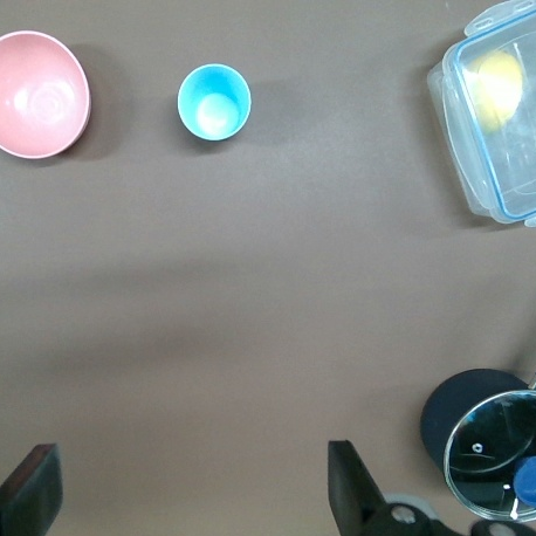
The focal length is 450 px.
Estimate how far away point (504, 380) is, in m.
0.571
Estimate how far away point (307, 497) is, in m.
0.647
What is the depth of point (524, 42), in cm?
48.1
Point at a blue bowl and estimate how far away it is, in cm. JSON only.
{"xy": [214, 100], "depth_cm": 54.3}
